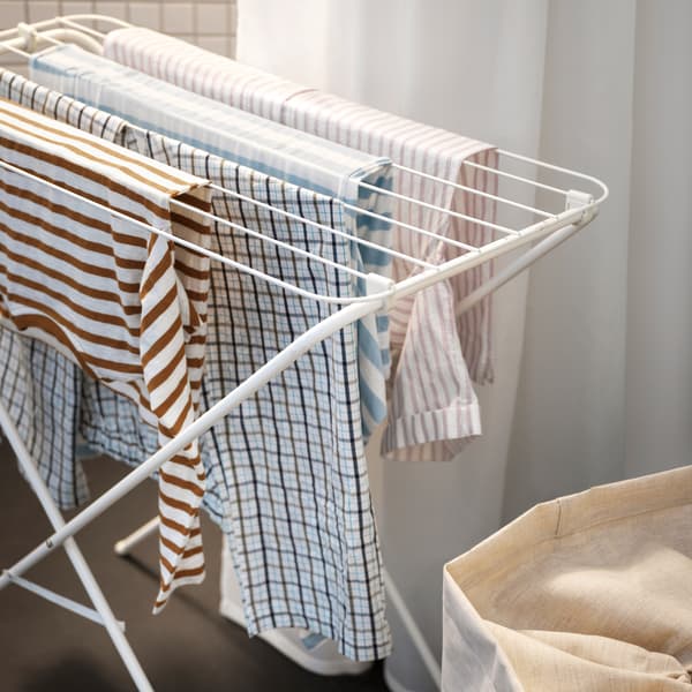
Tell me the distance between the white metal wire bar at (324, 227) and pixel (487, 156). Answer: 61 cm
What's the camera depth reading for the white metal wire bar at (324, 227)? Answer: 306 cm
In this picture, how far from the camera is pixel (487, 156)? Answer: 353 cm
the depth at pixel (288, 25)? Answer: 385 cm
